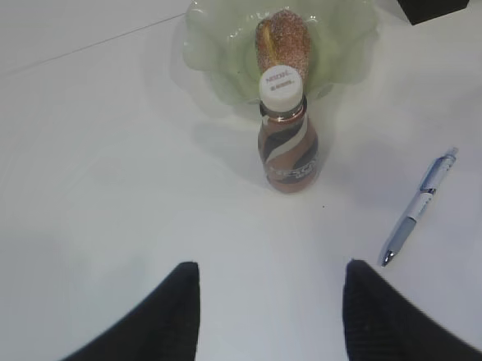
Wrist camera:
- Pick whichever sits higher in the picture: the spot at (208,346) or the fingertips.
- the fingertips
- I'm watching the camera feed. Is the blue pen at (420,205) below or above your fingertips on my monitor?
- above
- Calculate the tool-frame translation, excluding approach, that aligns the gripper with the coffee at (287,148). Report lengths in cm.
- 1.7 cm to the right; 2.3 cm down
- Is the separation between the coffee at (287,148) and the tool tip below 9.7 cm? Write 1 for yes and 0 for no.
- 0
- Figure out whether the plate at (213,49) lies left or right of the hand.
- left
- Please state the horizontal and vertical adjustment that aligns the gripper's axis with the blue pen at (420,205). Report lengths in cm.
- 15.2 cm to the right; 9.3 cm down
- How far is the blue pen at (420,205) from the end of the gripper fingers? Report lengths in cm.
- approx. 32.5 cm
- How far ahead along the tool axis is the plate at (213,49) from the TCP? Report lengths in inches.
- approx. 16.2 in
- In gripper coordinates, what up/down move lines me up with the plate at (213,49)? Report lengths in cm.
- 4.8 cm up
